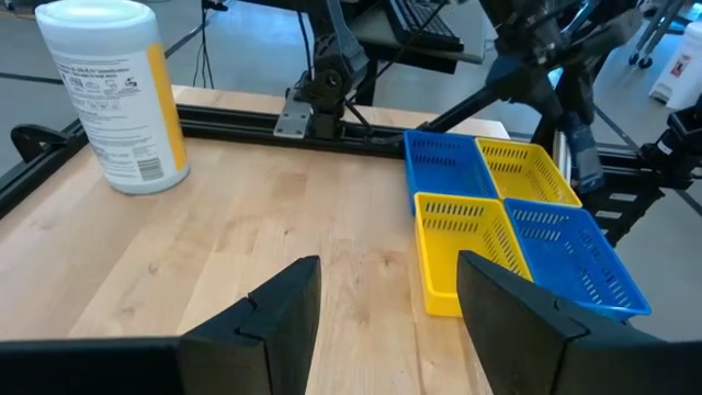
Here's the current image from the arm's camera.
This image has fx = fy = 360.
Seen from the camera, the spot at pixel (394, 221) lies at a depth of 19.0 inches.
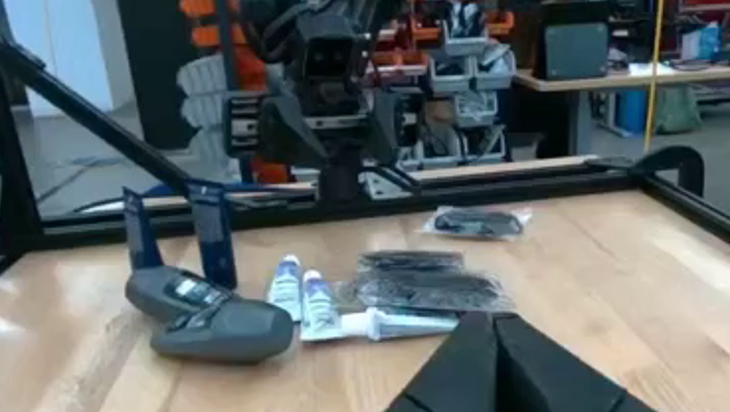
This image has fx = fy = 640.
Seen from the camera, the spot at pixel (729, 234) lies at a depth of 23.2 inches.
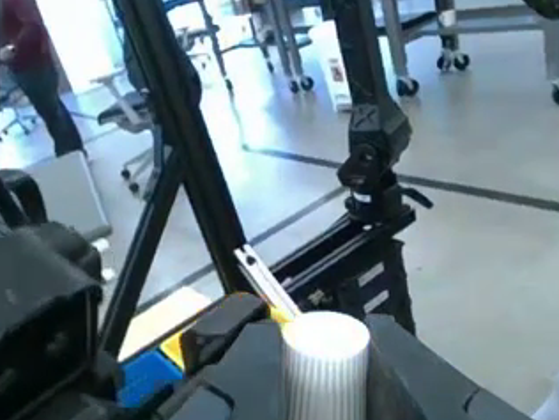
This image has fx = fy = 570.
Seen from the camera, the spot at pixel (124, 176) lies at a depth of 145.3 inches.
